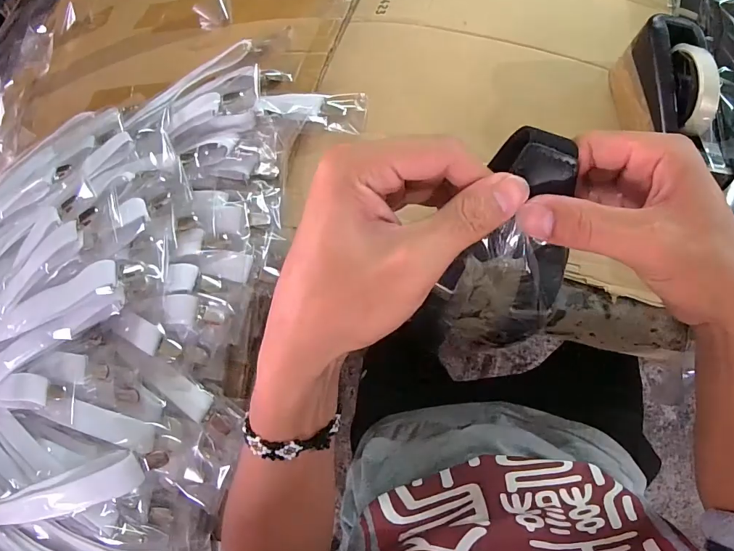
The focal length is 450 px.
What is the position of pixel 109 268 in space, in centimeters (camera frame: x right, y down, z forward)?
(-22.9, -1.2, 34.5)

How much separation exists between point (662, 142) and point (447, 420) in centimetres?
37.3

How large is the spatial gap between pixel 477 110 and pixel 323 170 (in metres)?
0.29

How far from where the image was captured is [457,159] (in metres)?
0.19

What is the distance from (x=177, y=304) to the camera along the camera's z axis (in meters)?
0.37

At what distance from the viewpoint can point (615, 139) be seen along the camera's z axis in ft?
0.59

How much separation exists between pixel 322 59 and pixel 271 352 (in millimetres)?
374

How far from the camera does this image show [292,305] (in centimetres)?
18.8

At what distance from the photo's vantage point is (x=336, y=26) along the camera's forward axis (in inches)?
18.29

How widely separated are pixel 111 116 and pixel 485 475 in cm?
56.8

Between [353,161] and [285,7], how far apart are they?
1.437ft

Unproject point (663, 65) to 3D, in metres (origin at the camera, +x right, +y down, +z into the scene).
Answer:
(0.256, -0.206, 0.312)

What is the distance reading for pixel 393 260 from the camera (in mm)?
173

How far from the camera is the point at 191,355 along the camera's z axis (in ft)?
1.19

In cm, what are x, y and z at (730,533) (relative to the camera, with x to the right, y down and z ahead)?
(24.2, 17.9, 19.2)

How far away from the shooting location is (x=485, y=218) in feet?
0.60

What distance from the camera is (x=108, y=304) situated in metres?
0.34
